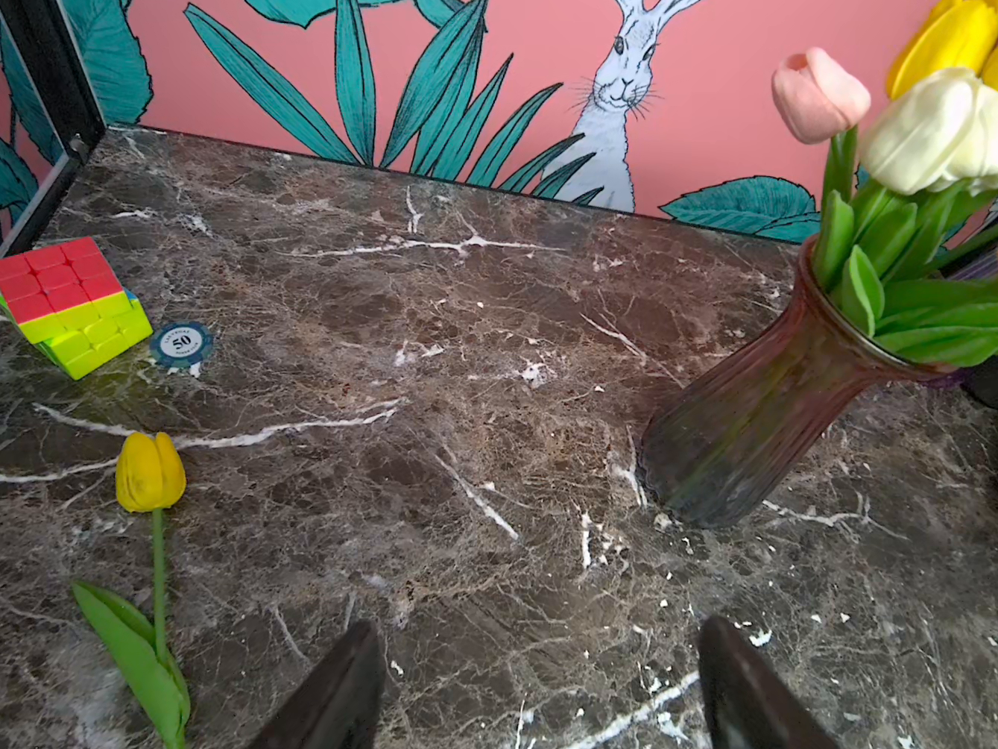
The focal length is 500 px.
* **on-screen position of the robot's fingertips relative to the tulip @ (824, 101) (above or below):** below
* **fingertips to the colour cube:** 37.1 centimetres
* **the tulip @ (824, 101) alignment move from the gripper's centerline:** right 13.7 centimetres and up 8.3 centimetres
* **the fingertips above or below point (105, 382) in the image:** below
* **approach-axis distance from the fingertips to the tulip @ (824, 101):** 20.1 centimetres
